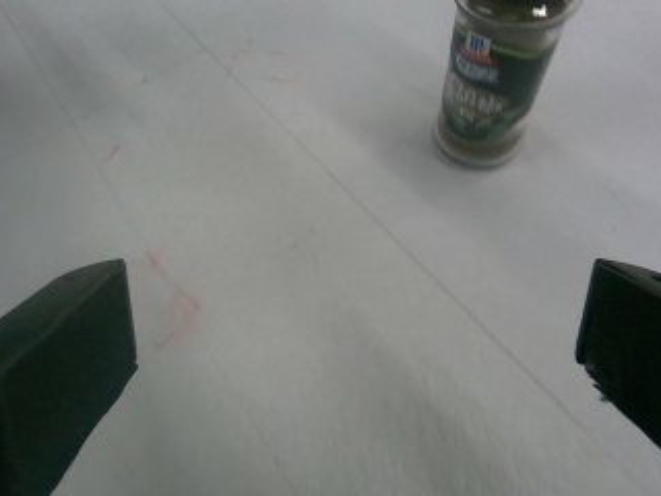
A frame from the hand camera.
Q: Find the distance between the jar near (496, 83) and the camera. I need it in mm. Answer in a sentence.
A: It's roughly 169 mm from the lens.
Q: What is the depth separation between the point at (253, 404) and the point at (230, 228), the farther of the two (mm)? Answer in a sentence.
A: The point at (230, 228) is farther by 39 mm.
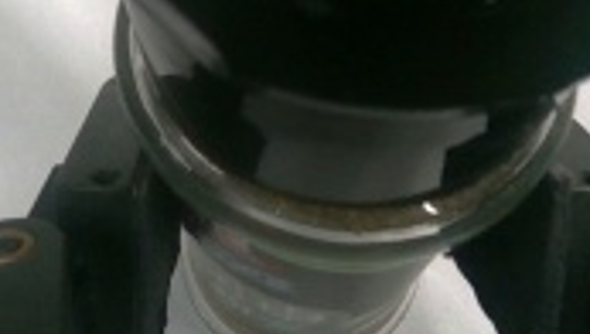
Q: Find the distance between the point at (8, 69) and the camera. I need it in mm. Answer in a sentence.
A: It's roughly 151 mm from the lens.
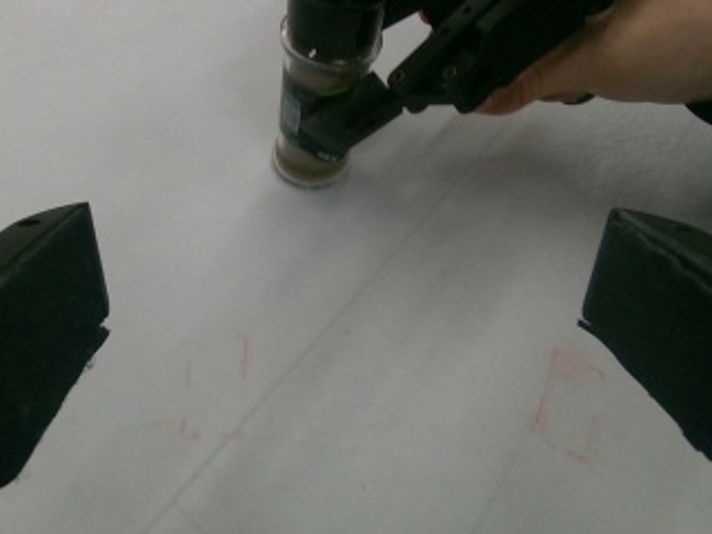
Q: Find the distance between the jar near (310, 105) and the camera. I need it in mm. Answer in a sentence.
A: It's roughly 205 mm from the lens.
